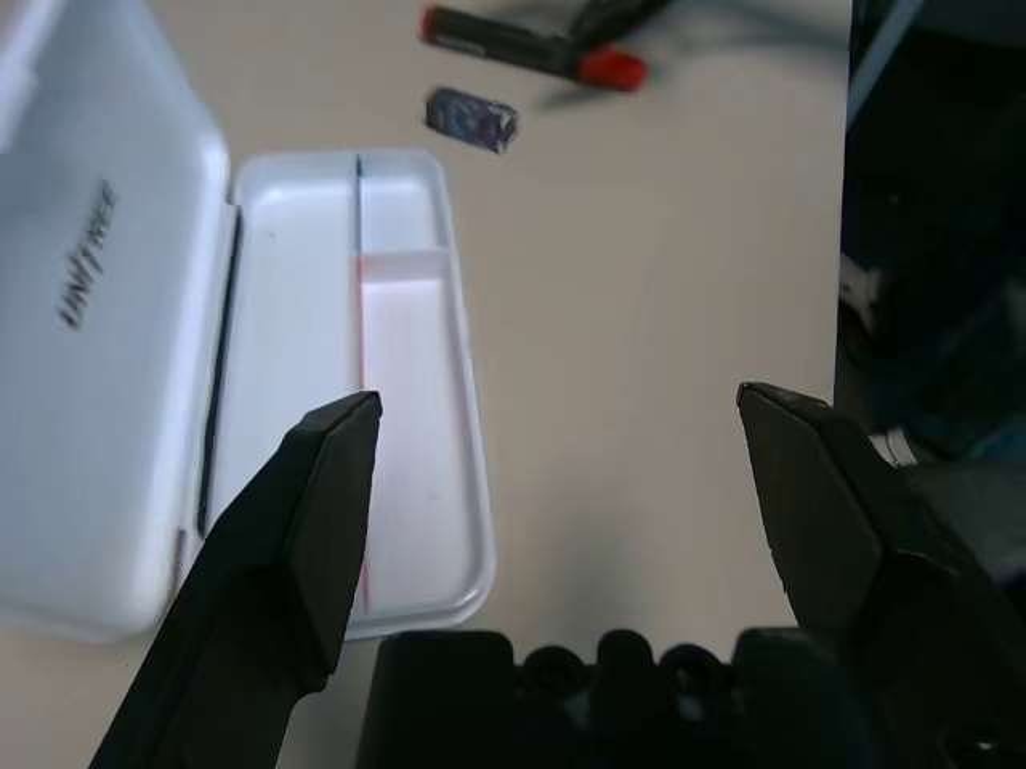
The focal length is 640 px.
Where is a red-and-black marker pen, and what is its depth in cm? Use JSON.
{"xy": [606, 68], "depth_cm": 33.2}
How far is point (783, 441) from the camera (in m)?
0.105
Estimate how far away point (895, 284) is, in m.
1.106
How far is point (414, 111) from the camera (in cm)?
31.6
